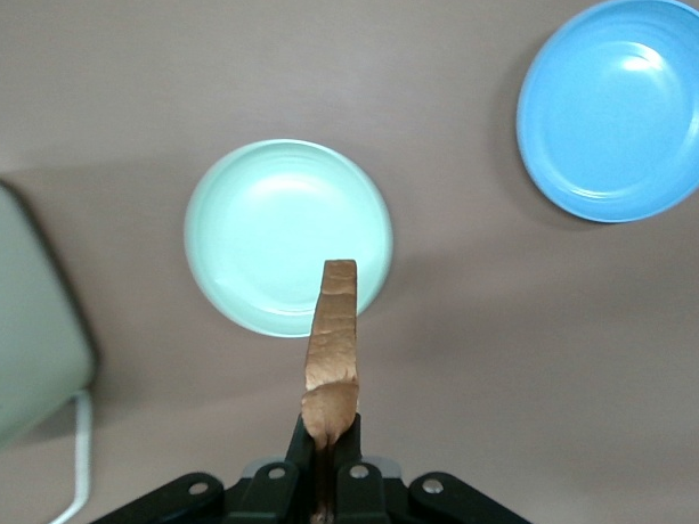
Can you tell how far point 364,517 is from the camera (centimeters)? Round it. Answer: Approximately 9 centimeters.
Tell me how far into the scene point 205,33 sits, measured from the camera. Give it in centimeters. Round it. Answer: Approximately 42 centimeters.
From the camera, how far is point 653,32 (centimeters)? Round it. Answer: Approximately 40 centimeters.
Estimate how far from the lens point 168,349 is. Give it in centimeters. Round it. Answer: Approximately 49 centimeters.
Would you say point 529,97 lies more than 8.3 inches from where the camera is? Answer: Yes.
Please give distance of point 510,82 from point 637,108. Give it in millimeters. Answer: Approximately 122 millimeters.
